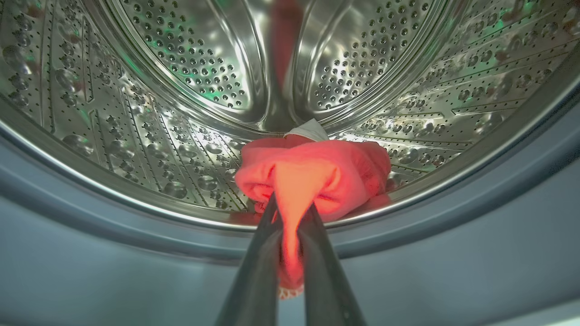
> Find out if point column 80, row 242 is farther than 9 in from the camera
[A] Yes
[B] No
B
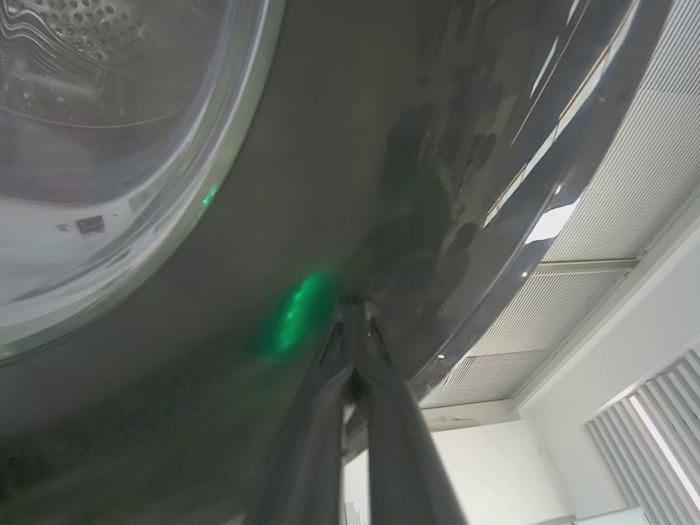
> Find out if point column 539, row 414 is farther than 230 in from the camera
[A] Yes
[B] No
B
